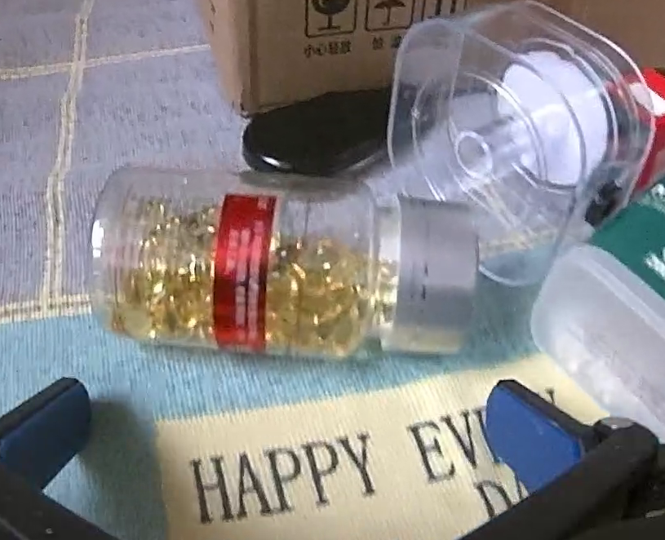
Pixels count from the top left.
Give an estimate of the distance between the spot at pixel (523, 351) and the spot at pixel (321, 431). (Unit: centimetres) Format: JSON Answer: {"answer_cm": 6.3}
Measure how far the spot at pixel (171, 475) and the spot at pixel (91, 184) are from each other. (Unit: centimetres) Format: JSON Answer: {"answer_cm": 11.4}
Give me the direct distance from the spot at pixel (157, 240) to the spot at pixel (126, 108). (Unit: centimetres) Format: JSON Answer: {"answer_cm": 12.9}
